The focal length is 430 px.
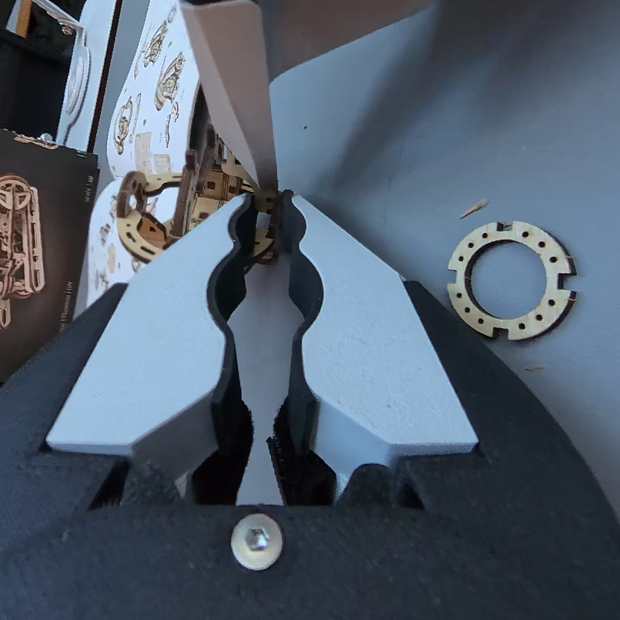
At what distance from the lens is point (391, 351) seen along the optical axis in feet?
0.27

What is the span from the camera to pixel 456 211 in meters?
0.11

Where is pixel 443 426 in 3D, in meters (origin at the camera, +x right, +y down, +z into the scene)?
(0.020, 0.017, 0.072)

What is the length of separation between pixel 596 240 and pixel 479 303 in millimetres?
27

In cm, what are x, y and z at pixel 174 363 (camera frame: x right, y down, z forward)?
(-2.4, 0.9, 7.8)

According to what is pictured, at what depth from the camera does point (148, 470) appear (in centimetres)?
6.3

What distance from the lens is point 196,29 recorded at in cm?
7.7

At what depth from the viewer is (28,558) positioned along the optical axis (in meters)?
0.05

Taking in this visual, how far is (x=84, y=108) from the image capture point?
1.317 ft

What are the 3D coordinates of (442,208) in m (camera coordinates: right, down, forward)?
(0.034, -0.027, 0.112)

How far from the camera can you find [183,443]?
0.07 metres

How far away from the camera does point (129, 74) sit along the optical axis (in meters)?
0.29

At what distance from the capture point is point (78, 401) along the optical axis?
71 mm
